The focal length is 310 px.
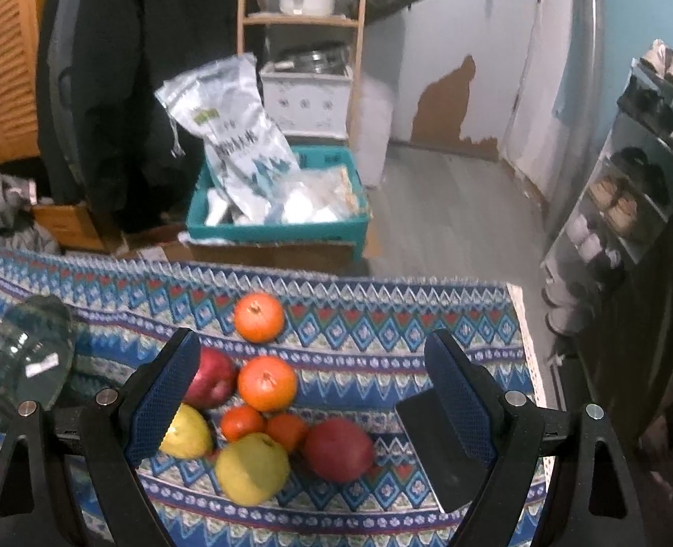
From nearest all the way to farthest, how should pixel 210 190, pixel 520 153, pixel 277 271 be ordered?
pixel 277 271
pixel 210 190
pixel 520 153

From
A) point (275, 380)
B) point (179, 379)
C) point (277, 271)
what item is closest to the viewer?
point (179, 379)

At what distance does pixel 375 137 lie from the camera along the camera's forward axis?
3.574 feet

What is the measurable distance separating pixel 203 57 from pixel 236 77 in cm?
10.6

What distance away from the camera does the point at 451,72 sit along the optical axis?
1.265 meters

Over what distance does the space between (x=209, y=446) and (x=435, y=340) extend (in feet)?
0.924

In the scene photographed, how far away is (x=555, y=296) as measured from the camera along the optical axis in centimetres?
91.7

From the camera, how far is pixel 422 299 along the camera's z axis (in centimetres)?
43.5

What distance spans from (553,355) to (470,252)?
491 millimetres

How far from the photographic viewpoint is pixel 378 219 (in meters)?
1.163

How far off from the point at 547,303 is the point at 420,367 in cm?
86.7

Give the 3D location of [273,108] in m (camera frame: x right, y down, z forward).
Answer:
(-0.150, -0.400, 0.678)

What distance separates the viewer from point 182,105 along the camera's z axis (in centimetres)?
46.3

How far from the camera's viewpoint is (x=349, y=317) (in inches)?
16.52

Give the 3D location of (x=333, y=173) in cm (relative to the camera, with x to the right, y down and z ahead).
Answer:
(-0.3, -17.6, 53.5)

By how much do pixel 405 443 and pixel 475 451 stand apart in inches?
11.64

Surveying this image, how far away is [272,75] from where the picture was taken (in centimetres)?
60.9

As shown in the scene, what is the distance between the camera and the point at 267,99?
65.6cm

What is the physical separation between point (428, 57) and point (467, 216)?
80.5 cm

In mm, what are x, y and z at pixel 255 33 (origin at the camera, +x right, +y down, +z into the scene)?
(-221, -681, 679)

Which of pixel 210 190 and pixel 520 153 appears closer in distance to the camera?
pixel 210 190

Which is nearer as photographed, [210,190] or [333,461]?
[333,461]

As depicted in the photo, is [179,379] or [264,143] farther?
[264,143]
